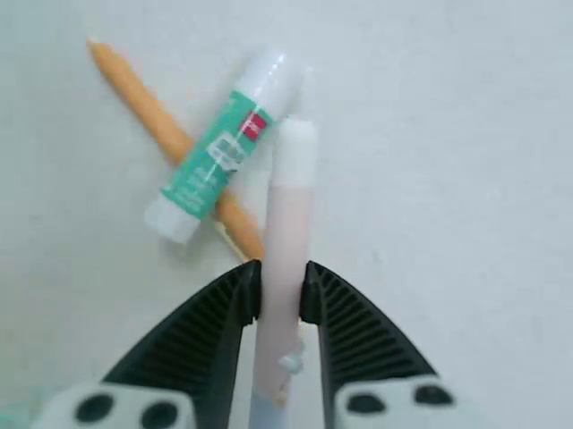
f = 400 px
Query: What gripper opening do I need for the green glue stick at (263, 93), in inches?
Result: 0.7
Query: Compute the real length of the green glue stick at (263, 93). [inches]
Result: 3.5
